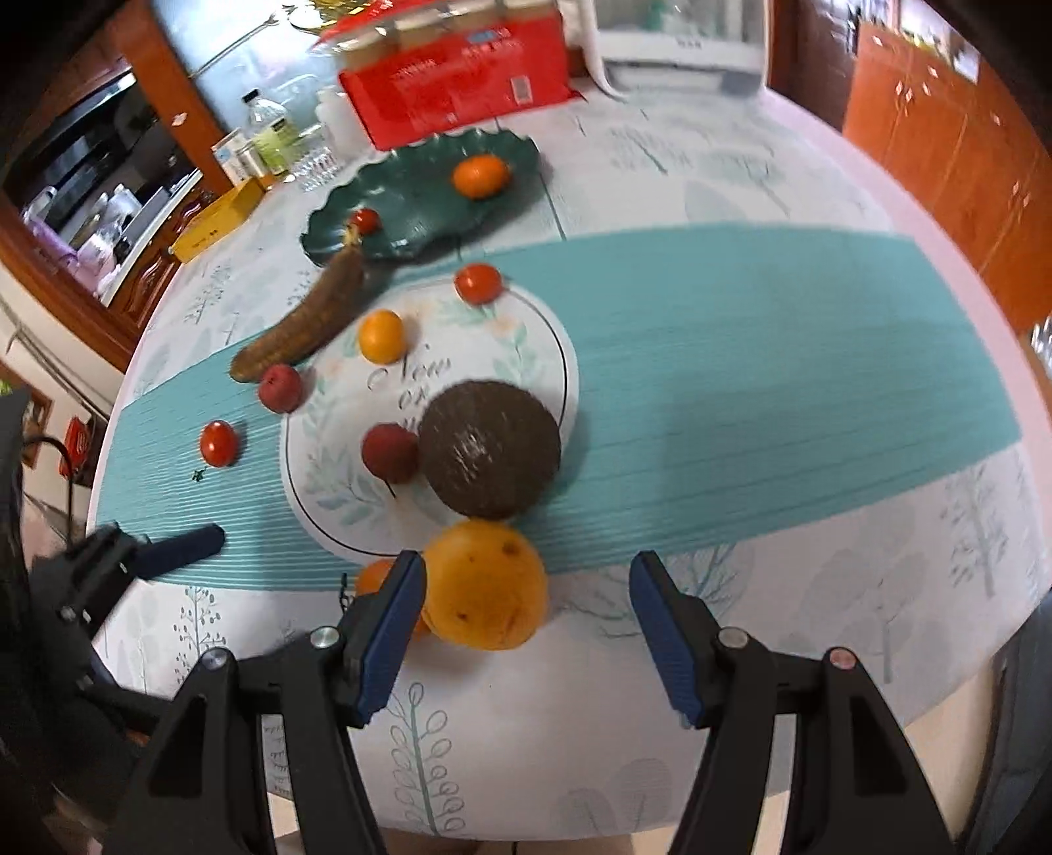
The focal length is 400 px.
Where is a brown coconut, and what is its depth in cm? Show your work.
Pixel: (490, 448)
Edge pixels: (418, 450), (561, 450)
Apparent size = 561 - 418 = 143 px
Physical size ≈ 6.1 cm
Distance from the camera = focal length × physical size / apparent size = 400 × 6.1 / 143 = 17.1 cm
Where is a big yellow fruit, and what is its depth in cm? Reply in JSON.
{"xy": [488, 585], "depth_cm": 13.9}
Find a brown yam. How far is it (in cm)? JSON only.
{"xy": [302, 327], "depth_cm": 24.6}
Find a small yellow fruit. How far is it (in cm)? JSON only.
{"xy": [382, 337], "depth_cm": 23.0}
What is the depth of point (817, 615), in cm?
14.8
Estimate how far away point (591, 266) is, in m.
0.254
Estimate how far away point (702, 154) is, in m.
0.301
